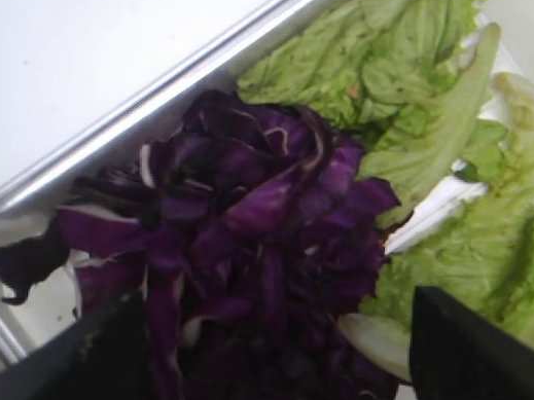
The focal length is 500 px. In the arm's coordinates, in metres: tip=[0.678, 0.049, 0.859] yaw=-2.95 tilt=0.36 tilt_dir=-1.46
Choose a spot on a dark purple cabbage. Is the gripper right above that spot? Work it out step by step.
Dark purple cabbage: pixel (263, 293)
Spot straight below the gripper: (273, 292)
Gap right in the picture ~ -0.002 m
Gap up in the picture ~ -0.001 m
Picture right, in the arm's axes = (cos(yaw), sin(yaw)) = (cos(-2.95), sin(-2.95)) = (-0.982, -0.190)
Picture up, in the arm's axes = (-sin(yaw), cos(yaw)) = (0.190, -0.982)
Move = gap right * picture right + gap up * picture up = -0.002 * (-0.982, -0.190) + (-0.001) * (0.190, -0.982) = (0.002, 0.001) m
Target = tip + move = (0.678, 0.049) + (0.002, 0.001) = (0.680, 0.050) m
Length of the move = sqrt(0.002**2 + 0.001**2) = 0.002 m
Lined up (within 0.02 m)? 0.002 < 0.02, so yes
